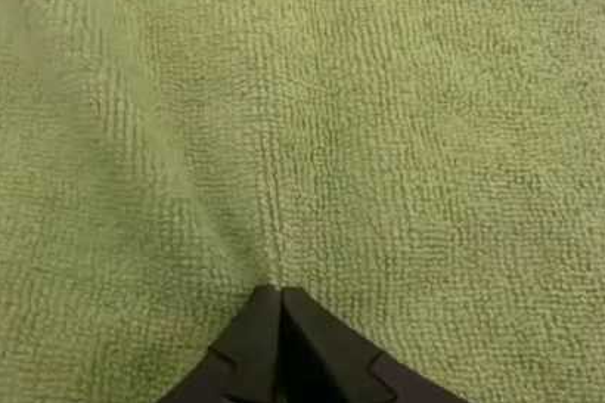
From where this photo was taken, how far away is the green cloth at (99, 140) in cm? Roughly is fine.
~12 centimetres
What is the lateral distance, with direction, from the gripper tips to the green cloth in cm? Roughly is fine.
left: 4 centimetres
